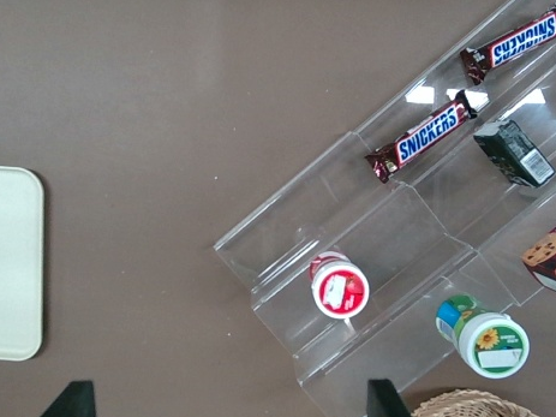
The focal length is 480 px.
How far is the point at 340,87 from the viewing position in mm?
585

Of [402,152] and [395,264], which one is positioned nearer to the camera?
[402,152]

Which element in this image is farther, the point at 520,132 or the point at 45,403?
the point at 45,403

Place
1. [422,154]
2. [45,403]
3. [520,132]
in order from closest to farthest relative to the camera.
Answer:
[520,132] → [422,154] → [45,403]

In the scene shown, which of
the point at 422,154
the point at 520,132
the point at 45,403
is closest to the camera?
the point at 520,132

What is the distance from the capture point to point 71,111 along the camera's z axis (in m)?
0.59

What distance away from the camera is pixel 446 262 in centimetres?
54.8

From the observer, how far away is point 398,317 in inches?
19.92

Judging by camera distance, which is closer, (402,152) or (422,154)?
(402,152)

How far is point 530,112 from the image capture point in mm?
582

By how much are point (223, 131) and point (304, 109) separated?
10.2 centimetres

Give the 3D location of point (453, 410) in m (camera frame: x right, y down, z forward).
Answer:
(0.215, 0.248, 0.588)

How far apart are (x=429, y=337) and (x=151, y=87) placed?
1.423ft

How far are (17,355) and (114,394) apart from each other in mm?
137

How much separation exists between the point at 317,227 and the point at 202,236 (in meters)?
0.14

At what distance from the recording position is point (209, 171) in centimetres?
59.4

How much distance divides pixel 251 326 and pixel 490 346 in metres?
0.31

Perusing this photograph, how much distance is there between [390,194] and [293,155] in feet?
0.42

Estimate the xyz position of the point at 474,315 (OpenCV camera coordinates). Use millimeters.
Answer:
(162, 88, 397)

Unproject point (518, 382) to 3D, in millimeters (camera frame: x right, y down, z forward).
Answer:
(303, 221, 611)

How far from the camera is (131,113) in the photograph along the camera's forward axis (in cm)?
58.7

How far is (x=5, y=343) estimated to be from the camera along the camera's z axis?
61.5 centimetres

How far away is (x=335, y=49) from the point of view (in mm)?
581
